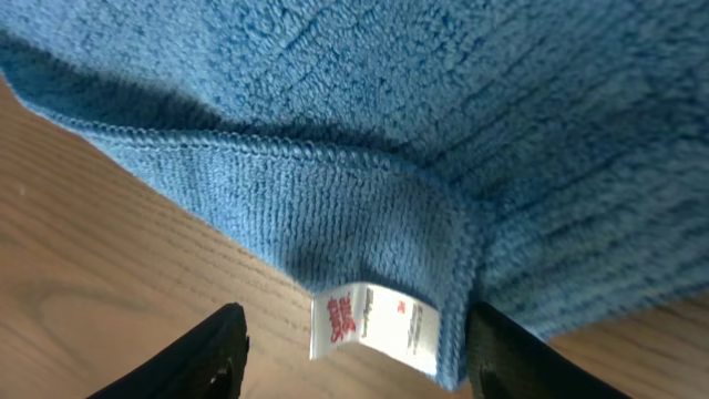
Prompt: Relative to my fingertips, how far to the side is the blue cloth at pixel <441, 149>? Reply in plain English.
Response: The side offset from the fingertips to the blue cloth works out to 2.2 cm to the right.

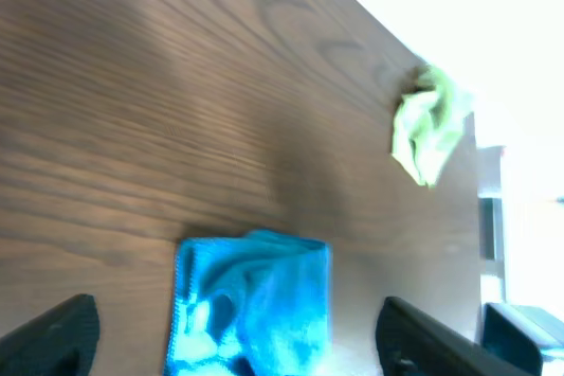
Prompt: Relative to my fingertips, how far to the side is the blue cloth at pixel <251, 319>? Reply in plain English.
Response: The side offset from the fingertips to the blue cloth works out to 1.3 cm to the right.

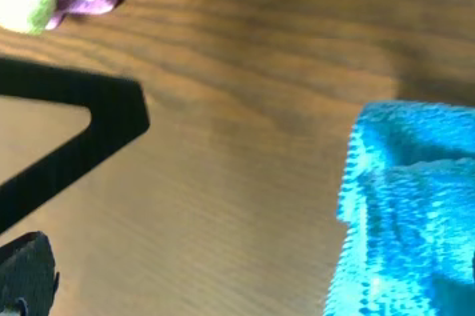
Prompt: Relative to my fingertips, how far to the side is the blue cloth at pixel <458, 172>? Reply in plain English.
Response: The side offset from the fingertips to the blue cloth at pixel <458, 172> works out to 5.6 cm to the right.

